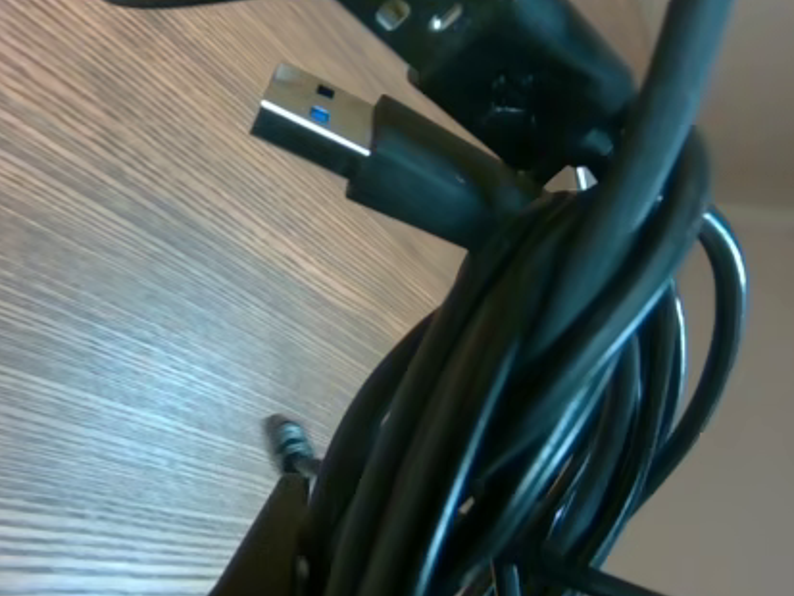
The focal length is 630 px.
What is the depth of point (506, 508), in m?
0.075
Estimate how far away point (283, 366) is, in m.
0.310
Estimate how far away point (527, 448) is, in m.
0.075
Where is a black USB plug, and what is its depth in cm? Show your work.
Position in the image: (421, 177)
Edges: (364, 204), (416, 115)
Apparent span = √((416 - 364)² + (204 - 115)²) = 103 px
Actual span ≈ 1.6 cm
Depth = focal length × actual span / apparent span = 630 × 1.6 / 103 = 9.8 cm
